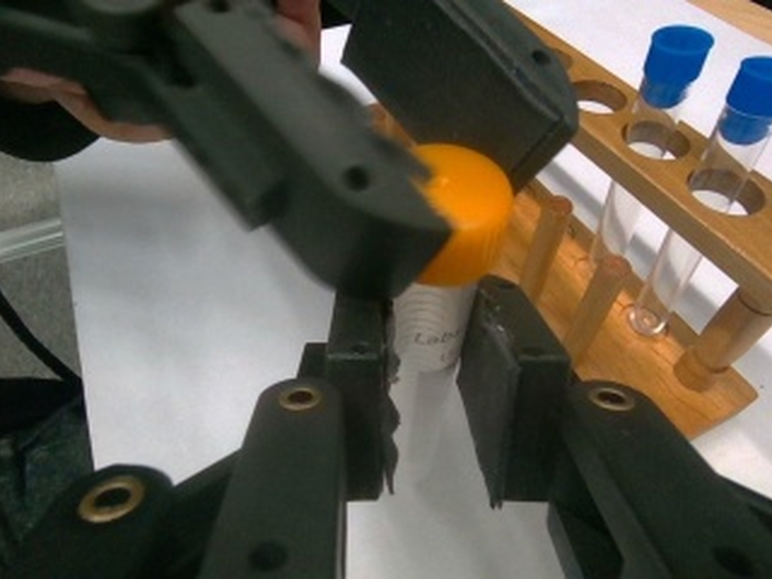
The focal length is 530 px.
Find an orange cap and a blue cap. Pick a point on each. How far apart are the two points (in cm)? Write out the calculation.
Orange cap: pixel (469, 189), depth ≈ 6.6 cm
Blue cap: pixel (681, 42), depth ≈ 15.2 cm
Gap in the image plane ≈ 9.8 cm
Depth gap = 15.2 - 6.6 = 8.6 cm
Total distance = √(gap in the image plane² + depth gap²) = √(9.8² + 8.6²) = 13.0 cm
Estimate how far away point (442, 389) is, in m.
0.101
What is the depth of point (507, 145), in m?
0.081
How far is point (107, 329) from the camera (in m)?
0.236
